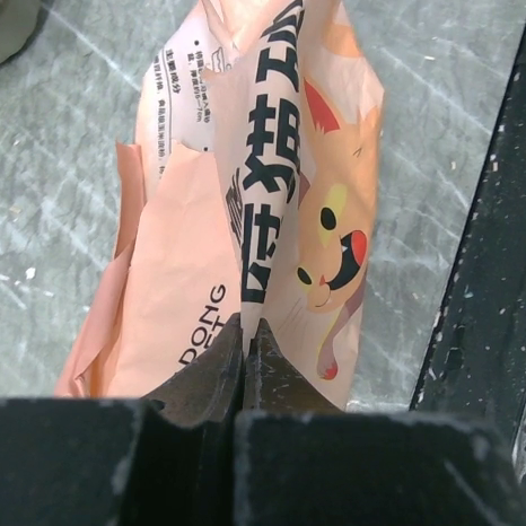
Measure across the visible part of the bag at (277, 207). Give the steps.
Actual span ≈ 11.7 cm
Edges: (121, 188), (373, 219)
Apparent span = √((373 − 121)² + (219 − 188)²) = 254 px
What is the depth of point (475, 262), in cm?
27.6
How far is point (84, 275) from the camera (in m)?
0.284
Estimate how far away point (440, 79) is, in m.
0.292
